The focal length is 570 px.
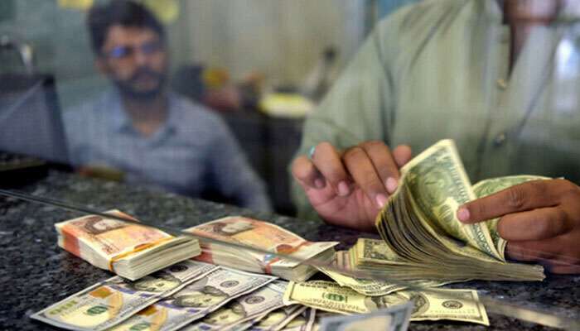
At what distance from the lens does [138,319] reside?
64 cm

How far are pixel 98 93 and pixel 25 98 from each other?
0.78 metres

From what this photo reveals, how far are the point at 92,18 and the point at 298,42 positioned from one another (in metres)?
0.93

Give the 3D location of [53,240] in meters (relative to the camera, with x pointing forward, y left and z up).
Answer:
(0.90, 0.38, -0.12)

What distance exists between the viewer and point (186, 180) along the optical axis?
2236 millimetres

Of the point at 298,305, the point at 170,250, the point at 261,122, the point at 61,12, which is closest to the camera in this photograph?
the point at 298,305

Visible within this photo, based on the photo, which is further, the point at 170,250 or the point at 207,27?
the point at 207,27

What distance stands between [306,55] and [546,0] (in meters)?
1.62

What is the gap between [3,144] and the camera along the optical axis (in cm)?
149

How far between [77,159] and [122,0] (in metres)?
0.71

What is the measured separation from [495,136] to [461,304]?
559 mm

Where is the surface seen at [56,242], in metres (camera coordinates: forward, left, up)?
(0.89, 0.37, -0.12)

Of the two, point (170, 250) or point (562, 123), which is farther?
point (562, 123)

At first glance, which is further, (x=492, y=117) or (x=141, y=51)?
(x=141, y=51)

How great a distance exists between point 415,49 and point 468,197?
1.50ft

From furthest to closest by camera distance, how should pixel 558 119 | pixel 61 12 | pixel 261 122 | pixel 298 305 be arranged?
pixel 261 122
pixel 61 12
pixel 558 119
pixel 298 305

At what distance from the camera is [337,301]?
0.67 metres

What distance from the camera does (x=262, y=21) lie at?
271cm

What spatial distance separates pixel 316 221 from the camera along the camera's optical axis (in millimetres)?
1003

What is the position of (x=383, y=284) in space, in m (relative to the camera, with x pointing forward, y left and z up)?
(0.70, -0.12, -0.15)

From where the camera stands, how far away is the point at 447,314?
64 cm

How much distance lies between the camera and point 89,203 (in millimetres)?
1077

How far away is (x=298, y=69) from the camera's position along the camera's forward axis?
268cm
